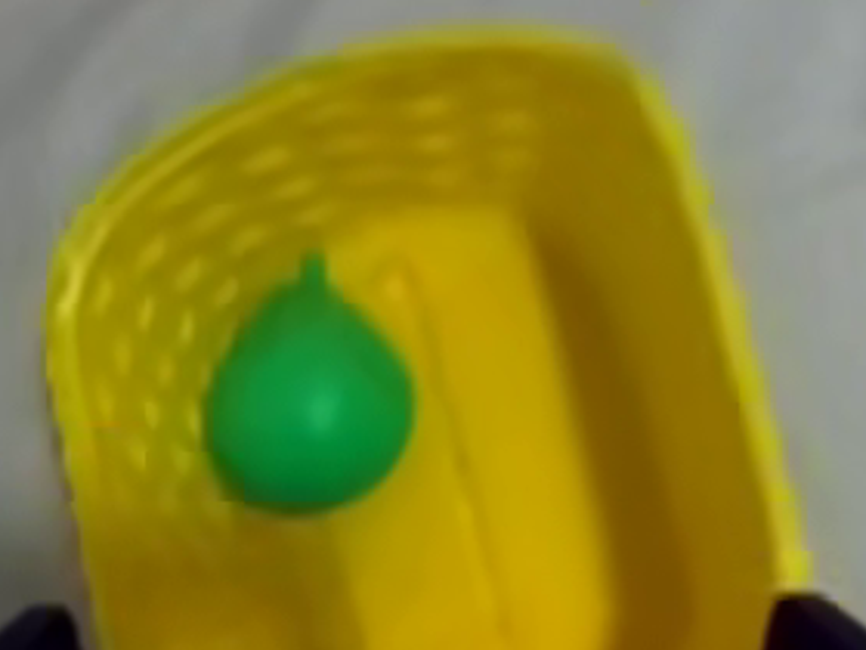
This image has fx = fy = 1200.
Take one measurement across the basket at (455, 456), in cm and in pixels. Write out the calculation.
Physical span ≈ 19.3 cm
Edge pixels: (80, 550), (761, 380)
Span in pixels = √((761 − 80)² + (550 − 380)²) = 702 px
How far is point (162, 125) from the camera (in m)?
0.480
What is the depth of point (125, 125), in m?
0.484
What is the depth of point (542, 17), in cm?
45.5
